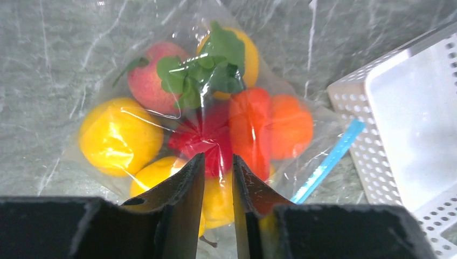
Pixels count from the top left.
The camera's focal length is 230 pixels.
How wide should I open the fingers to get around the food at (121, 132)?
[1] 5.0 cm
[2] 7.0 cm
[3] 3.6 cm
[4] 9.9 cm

[2] 7.0 cm

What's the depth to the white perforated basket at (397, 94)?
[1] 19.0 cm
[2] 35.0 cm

[2] 35.0 cm

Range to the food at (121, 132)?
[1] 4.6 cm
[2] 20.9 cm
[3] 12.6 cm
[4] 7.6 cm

[2] 20.9 cm

